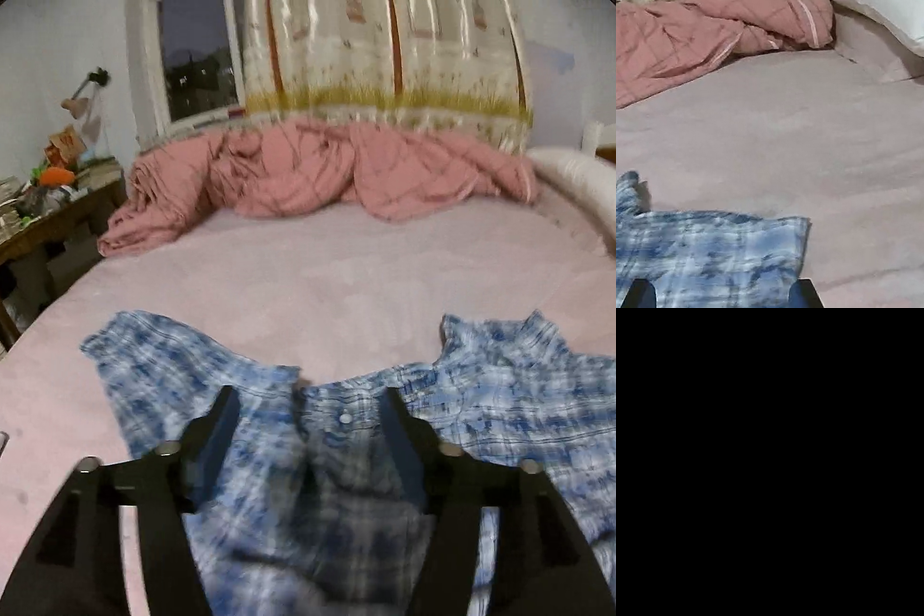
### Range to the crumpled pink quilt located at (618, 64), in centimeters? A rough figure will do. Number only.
96

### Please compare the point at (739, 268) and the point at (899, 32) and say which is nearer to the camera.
point at (739, 268)

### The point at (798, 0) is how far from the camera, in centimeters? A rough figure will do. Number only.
105

